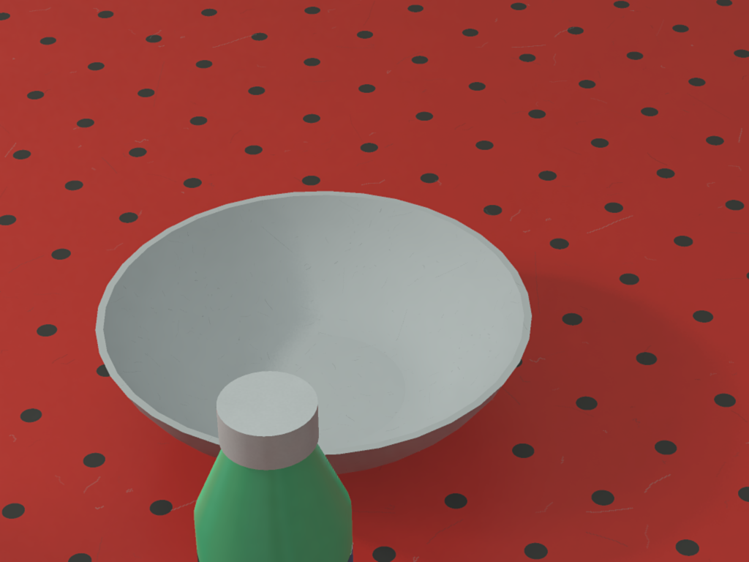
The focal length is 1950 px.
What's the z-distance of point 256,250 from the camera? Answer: Around 836 mm.
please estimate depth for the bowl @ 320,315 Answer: Around 832 mm.
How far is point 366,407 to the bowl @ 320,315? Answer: Around 63 mm.
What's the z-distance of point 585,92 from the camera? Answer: Around 990 mm.
